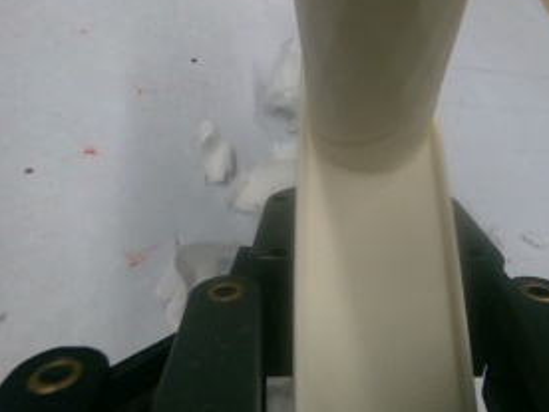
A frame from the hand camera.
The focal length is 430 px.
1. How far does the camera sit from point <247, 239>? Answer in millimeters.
154 mm.
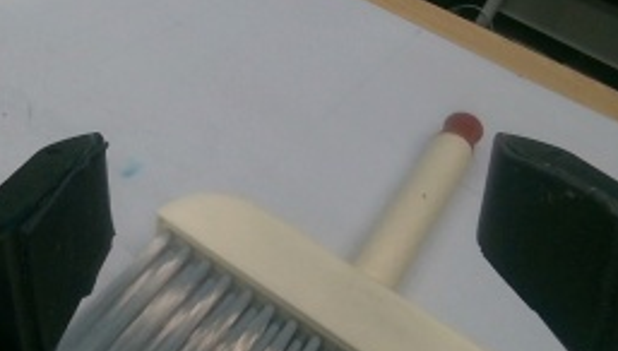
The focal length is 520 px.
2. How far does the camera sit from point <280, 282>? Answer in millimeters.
190 mm.
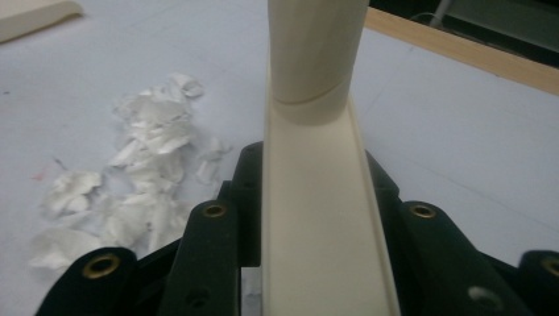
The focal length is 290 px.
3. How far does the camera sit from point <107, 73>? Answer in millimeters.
234 mm.
